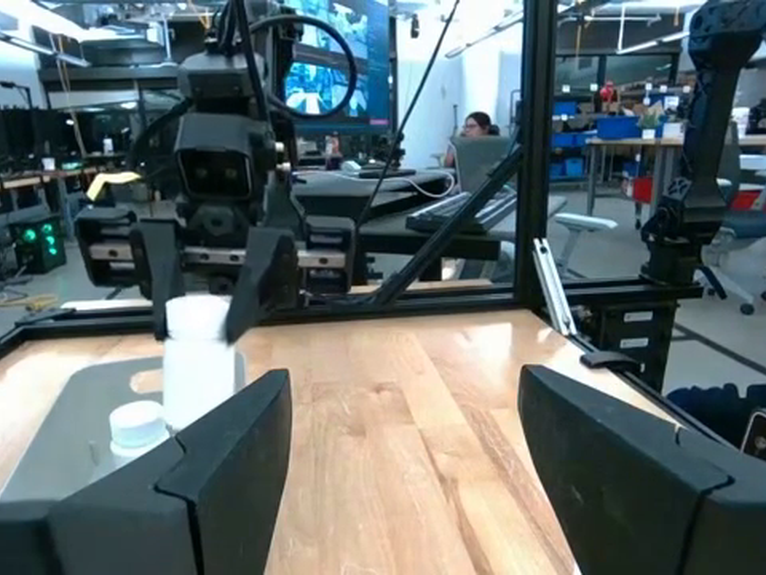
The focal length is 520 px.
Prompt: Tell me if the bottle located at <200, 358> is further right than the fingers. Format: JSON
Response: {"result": false}

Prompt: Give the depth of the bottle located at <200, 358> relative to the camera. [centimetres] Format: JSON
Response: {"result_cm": 28.3}

